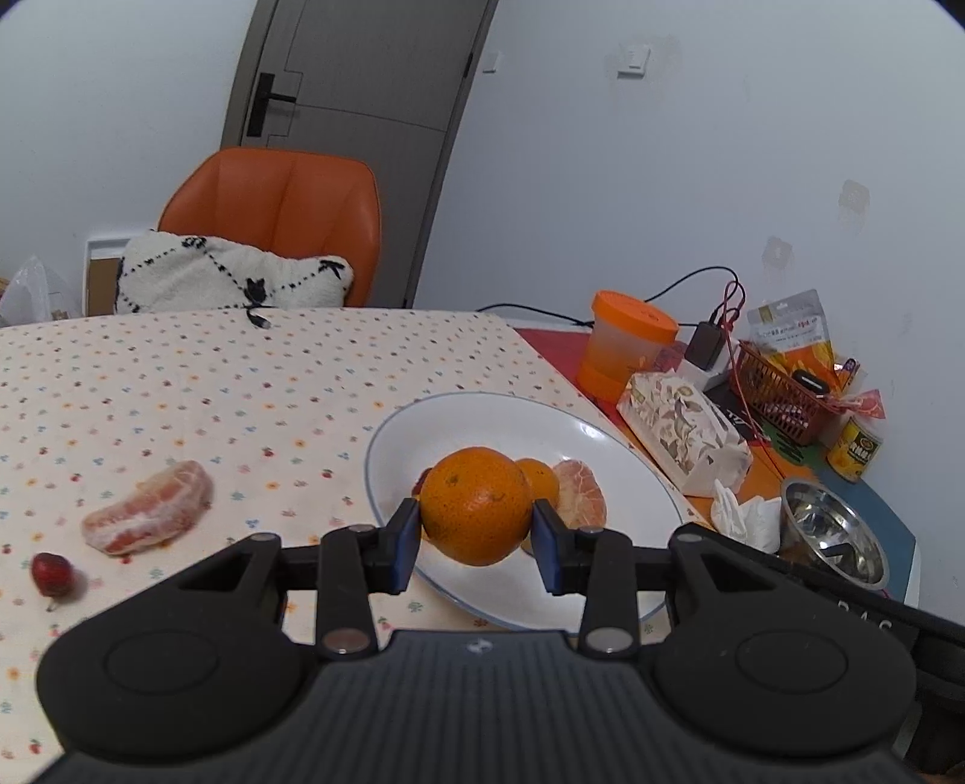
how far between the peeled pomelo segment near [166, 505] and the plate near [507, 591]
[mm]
About 191 mm.
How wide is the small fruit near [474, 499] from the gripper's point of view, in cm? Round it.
About 4 cm.
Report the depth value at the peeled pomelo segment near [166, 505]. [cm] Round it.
About 19 cm.
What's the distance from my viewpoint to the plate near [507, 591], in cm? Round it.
About 23 cm.
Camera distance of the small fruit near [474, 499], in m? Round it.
About 0.14 m.
